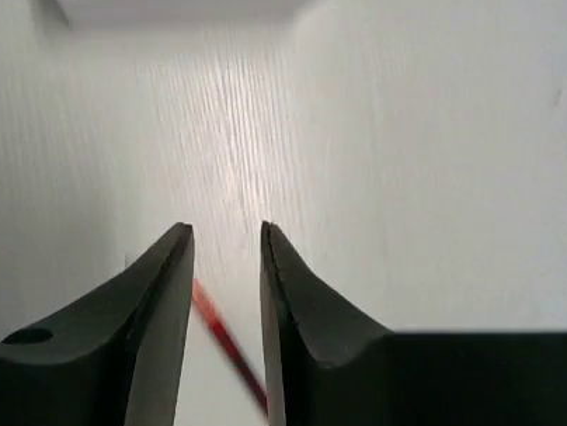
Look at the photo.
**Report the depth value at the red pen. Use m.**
0.333 m

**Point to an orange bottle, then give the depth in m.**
orange bottle not visible

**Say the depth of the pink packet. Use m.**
pink packet not visible

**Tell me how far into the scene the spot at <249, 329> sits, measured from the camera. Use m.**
0.336 m

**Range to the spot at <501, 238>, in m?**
0.378 m

